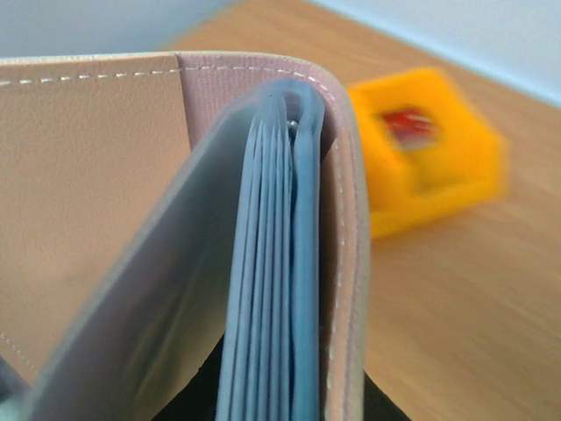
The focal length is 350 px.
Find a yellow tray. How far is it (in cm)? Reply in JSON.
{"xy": [470, 179], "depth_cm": 40.0}
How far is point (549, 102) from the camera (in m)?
0.505
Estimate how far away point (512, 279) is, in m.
0.372
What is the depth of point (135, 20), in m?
0.646
